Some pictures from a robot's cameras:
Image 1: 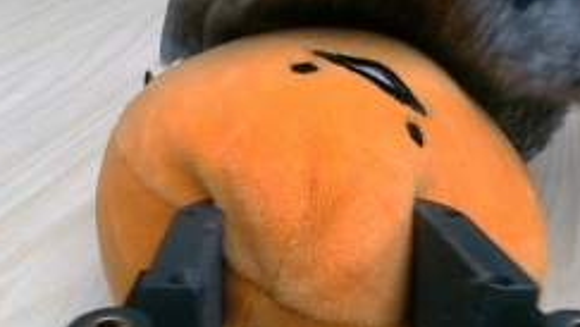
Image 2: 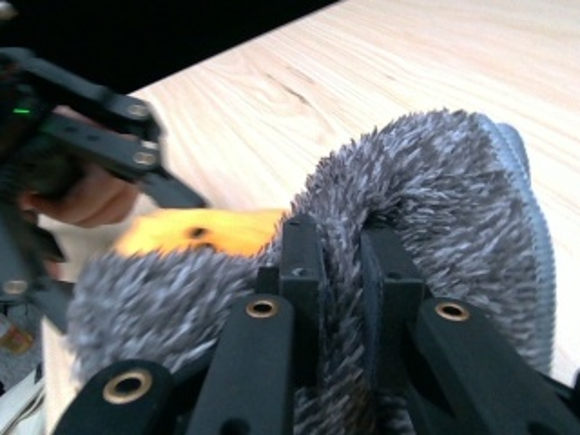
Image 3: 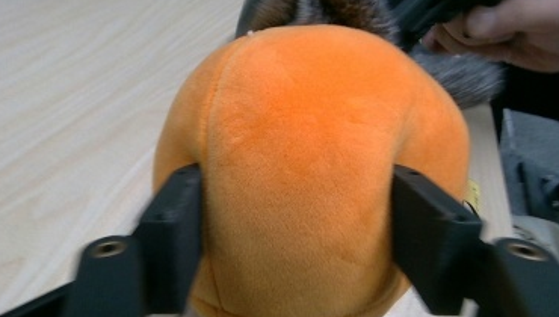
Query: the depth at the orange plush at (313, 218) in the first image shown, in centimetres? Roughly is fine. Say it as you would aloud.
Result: Nine centimetres
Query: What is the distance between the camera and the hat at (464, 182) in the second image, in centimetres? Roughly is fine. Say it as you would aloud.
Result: Eleven centimetres
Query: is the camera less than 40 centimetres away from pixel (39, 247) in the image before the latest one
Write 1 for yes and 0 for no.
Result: 1
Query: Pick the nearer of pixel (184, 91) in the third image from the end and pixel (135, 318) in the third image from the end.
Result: Pixel (135, 318) in the third image from the end
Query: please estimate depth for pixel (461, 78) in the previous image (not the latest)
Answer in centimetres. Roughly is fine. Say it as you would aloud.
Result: Thirty-five centimetres
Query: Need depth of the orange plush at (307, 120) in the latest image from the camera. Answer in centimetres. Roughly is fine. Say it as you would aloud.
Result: Eight centimetres
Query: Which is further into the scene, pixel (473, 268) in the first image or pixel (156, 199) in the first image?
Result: Pixel (156, 199) in the first image
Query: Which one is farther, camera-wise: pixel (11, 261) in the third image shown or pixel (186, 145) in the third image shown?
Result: Pixel (11, 261) in the third image shown
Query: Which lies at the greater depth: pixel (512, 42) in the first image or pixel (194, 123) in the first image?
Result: Pixel (512, 42) in the first image
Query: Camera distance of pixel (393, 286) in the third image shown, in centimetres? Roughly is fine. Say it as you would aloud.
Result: Nine centimetres
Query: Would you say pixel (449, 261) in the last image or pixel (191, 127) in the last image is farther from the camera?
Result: Pixel (191, 127) in the last image
